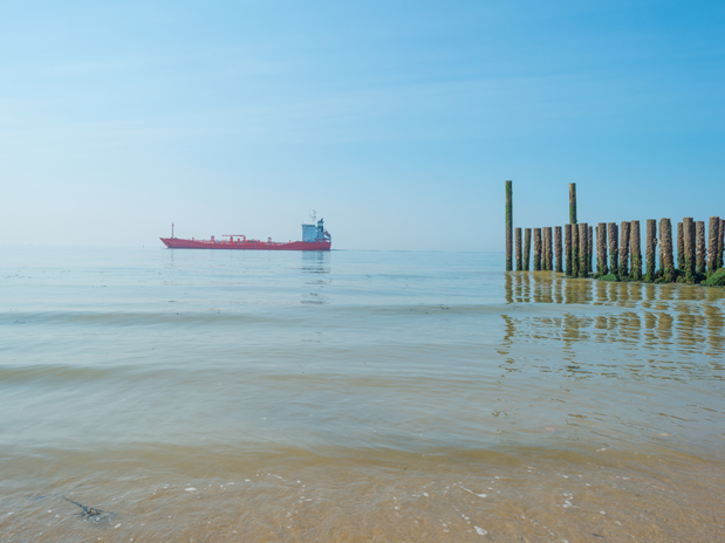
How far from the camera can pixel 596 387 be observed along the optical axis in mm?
4640

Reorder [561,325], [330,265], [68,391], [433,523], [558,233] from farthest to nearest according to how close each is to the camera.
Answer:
[330,265] > [558,233] > [561,325] > [68,391] > [433,523]

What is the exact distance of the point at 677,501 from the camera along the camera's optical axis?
2428 mm

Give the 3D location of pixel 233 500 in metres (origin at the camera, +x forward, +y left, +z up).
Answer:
(2.46, 0.67, -1.19)

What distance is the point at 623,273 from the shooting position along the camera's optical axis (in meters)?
19.0

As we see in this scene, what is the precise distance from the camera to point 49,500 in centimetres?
246

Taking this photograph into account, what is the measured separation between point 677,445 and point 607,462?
65 centimetres

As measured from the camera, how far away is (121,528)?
2200 millimetres

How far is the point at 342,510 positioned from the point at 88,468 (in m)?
1.64

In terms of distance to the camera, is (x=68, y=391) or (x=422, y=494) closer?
(x=422, y=494)

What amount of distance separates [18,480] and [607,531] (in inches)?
123

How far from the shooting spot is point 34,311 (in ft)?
34.0

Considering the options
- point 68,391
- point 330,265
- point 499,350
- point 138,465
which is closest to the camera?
point 138,465

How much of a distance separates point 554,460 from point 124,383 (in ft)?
13.7

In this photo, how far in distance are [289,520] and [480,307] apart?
9.92m

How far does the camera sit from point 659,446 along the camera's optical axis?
317cm

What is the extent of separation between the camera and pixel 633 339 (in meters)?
7.21

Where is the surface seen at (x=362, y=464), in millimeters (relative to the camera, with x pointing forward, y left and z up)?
(2903, 1, -1178)

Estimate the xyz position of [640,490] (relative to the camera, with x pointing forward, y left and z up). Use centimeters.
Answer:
(255, -147, -116)

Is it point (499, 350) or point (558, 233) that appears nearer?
point (499, 350)

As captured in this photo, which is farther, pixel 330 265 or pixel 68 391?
pixel 330 265

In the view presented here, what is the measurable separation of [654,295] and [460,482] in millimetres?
13532

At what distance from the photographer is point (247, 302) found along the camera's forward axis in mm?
13092
